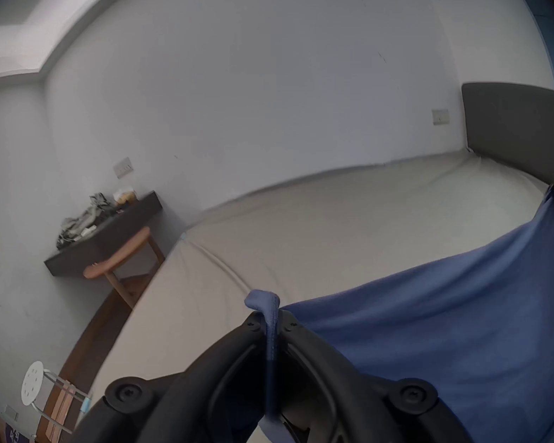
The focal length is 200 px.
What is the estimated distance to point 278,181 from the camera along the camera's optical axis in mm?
1193

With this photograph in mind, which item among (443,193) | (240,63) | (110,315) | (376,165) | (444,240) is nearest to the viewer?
(444,240)

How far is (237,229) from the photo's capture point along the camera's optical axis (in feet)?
2.796

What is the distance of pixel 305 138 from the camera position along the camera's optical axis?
107.6 centimetres

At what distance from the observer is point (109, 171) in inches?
44.19

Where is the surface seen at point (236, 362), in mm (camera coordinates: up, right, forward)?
(-54, -15, 63)

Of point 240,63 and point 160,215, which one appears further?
point 160,215

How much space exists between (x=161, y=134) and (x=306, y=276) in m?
1.177

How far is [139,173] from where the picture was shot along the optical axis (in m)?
1.146

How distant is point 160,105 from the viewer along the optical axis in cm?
95.5

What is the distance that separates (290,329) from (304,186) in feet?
3.450

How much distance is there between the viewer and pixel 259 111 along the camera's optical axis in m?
1.005

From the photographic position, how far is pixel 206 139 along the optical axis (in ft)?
3.519

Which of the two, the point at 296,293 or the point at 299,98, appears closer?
the point at 296,293

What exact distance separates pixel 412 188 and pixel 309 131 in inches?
24.70

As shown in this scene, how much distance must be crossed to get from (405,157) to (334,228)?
90.2cm

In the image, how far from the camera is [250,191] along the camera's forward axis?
48.06 inches

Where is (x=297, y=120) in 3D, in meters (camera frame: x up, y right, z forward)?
(0.563, 0.116, 1.031)

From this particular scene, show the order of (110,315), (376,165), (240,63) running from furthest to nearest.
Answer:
(110,315) → (376,165) → (240,63)

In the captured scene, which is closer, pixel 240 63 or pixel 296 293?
pixel 296 293

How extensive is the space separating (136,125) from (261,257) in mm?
1198

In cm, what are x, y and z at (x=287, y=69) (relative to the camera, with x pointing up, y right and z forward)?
(83.3, 6.2, 89.4)

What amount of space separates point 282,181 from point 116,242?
39.01 inches
